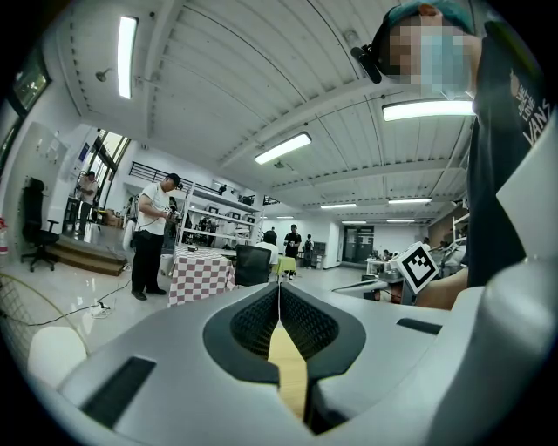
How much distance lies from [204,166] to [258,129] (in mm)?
1909

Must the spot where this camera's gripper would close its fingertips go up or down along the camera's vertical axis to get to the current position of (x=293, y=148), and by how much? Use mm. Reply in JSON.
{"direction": "up", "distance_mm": 1252}

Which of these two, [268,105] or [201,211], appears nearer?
[268,105]

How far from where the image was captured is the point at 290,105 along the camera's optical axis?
5.069 feet

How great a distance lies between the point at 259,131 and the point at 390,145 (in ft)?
8.017

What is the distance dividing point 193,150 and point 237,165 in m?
1.253

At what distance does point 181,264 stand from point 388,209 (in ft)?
22.243

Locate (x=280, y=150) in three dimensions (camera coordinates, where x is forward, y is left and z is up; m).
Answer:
(2.106, -0.006, 1.220)

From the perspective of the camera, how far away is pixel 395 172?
7.353ft

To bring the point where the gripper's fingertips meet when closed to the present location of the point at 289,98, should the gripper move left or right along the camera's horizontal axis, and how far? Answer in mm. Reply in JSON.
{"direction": "right", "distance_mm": 117}

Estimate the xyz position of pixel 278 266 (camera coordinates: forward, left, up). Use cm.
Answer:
(334.6, 3.7, -119.0)

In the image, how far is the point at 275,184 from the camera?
4473 millimetres

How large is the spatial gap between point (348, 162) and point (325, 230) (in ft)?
11.581

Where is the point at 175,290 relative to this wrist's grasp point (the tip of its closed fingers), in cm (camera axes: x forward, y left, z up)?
(90.8, 104.5, -64.2)

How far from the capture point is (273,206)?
5.760 m

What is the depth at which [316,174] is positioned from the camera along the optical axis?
3442mm

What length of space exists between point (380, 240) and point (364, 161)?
4.756m

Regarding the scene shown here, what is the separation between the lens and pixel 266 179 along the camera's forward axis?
4.237 meters

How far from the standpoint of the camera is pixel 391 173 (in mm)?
2314

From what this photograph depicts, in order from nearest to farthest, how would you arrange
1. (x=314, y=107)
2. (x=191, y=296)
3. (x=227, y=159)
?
(x=191, y=296) → (x=314, y=107) → (x=227, y=159)

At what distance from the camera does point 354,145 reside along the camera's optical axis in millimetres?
2081

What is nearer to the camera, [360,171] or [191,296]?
[191,296]

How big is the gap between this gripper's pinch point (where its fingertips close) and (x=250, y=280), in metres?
1.831

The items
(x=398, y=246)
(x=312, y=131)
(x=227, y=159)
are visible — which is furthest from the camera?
(x=398, y=246)

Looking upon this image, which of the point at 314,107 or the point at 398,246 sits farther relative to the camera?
the point at 398,246

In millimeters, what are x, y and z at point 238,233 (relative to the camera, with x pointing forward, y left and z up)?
(3327, 1079, -316)

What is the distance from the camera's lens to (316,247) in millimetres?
5870
